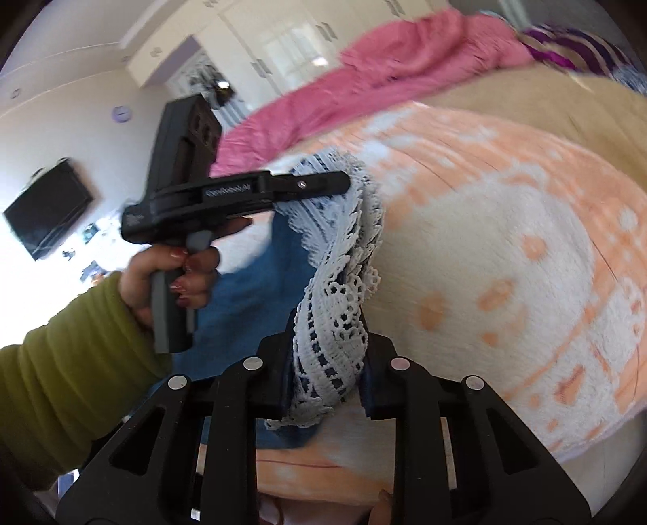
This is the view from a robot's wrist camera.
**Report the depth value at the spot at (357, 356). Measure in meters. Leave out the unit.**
0.086

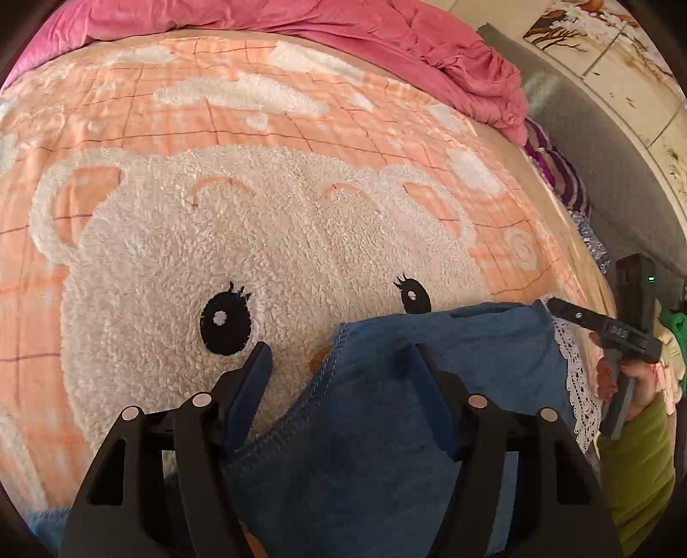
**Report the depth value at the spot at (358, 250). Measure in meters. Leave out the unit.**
0.165

